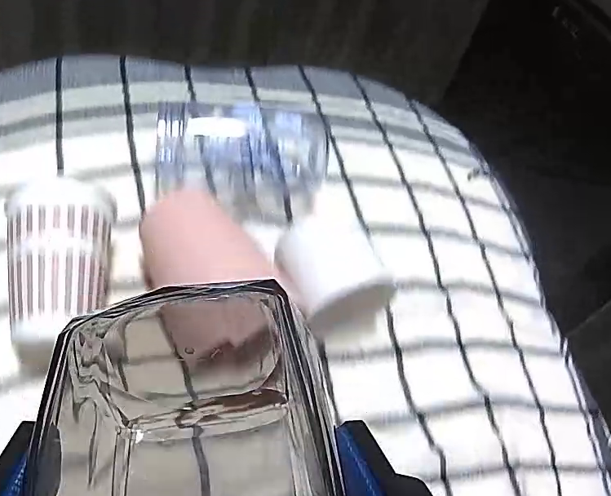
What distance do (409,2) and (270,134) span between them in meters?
0.740

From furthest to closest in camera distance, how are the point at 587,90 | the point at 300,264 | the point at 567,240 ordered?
the point at 567,240 > the point at 587,90 > the point at 300,264

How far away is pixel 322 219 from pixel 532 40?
72.3 centimetres

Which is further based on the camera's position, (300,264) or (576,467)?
(576,467)

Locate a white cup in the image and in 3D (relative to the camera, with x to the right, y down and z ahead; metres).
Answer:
(331,269), at (0.015, 0.012, 0.296)

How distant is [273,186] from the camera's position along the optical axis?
1.181 ft

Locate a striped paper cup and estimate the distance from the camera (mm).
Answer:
[57,260], 247 mm

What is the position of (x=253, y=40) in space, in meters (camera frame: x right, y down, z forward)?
(-0.085, -0.407, 0.923)

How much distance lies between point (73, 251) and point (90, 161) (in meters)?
0.143

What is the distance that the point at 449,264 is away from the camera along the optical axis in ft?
1.364

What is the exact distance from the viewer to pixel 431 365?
351 mm

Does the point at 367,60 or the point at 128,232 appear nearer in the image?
the point at 128,232

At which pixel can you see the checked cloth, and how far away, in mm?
(441, 400), 336 mm

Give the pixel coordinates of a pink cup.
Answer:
(201, 256)

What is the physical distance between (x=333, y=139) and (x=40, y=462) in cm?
41.5

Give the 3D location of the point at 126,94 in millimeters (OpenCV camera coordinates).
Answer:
(-158, -146, 428)

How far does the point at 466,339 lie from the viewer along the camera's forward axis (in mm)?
374

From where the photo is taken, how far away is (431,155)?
50.0 cm

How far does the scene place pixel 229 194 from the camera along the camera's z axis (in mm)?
366

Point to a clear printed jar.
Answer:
(242, 154)

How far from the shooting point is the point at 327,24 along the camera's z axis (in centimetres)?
92.6

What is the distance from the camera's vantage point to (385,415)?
316 millimetres
